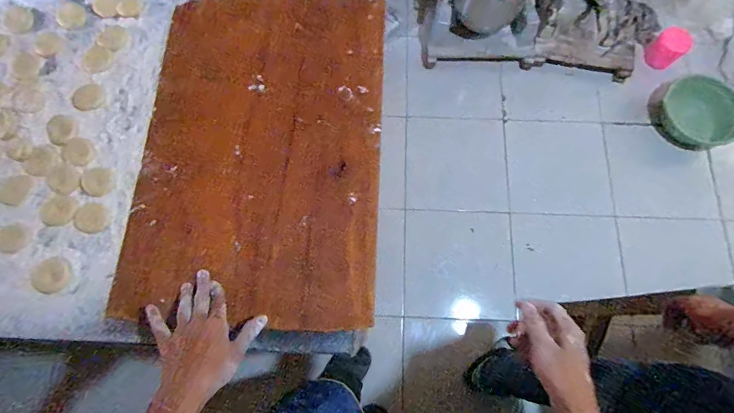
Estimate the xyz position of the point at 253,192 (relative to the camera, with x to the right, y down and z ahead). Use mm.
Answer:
(-173, -22, 616)

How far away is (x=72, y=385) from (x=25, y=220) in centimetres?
25.5

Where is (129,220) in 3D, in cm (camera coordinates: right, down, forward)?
(-35.6, 2.1, 60.6)

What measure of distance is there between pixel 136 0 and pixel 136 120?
23.1 cm

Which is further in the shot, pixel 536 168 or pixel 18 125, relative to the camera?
pixel 536 168

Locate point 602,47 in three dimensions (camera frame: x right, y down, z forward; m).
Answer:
(0.945, -0.640, 1.623)

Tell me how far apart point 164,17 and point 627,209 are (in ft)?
4.996

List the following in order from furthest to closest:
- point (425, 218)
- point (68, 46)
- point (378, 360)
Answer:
point (425, 218) → point (378, 360) → point (68, 46)

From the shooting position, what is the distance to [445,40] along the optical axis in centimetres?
162.5

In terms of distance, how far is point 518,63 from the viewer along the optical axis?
166.7 cm

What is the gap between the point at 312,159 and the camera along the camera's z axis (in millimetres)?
624

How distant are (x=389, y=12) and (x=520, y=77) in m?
0.630

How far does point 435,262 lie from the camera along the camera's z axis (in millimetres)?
1472

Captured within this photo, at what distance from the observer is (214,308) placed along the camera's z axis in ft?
1.700

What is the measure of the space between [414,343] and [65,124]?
3.720ft

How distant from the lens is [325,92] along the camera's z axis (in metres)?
0.656

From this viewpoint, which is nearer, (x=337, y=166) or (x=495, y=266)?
(x=337, y=166)

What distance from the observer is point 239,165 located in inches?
24.82

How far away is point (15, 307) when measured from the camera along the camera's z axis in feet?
1.938

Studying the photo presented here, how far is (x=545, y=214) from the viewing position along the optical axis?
1.479m

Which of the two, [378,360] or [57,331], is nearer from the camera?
[57,331]

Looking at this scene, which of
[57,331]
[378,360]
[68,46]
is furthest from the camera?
[378,360]

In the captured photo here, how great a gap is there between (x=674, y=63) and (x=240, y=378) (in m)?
2.008
